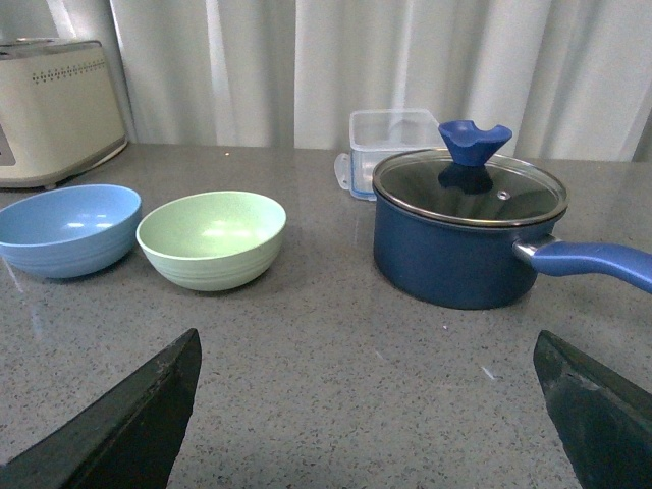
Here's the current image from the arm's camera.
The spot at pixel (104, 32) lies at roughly 65.7 centimetres from the camera.
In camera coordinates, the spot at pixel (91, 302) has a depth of 35.1 centimetres.
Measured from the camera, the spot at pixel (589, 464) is 8.2 centimetres away.
